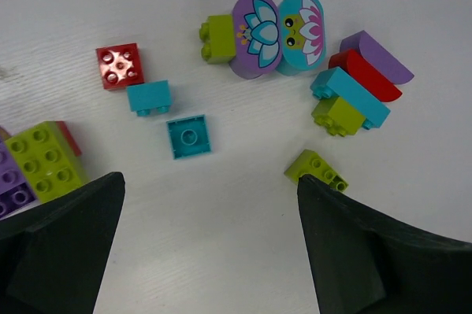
Operator: Sweeping the purple brick near (19, 197) away from the red lego near (118, 60) means moving it which way in the image, right or left?
Robot: Left
Operator: If the red lego near (118, 60) rolls and bumps the purple brick near (19, 197), does the purple brick near (19, 197) get pushed right or left as the camera sees it?
Robot: Left
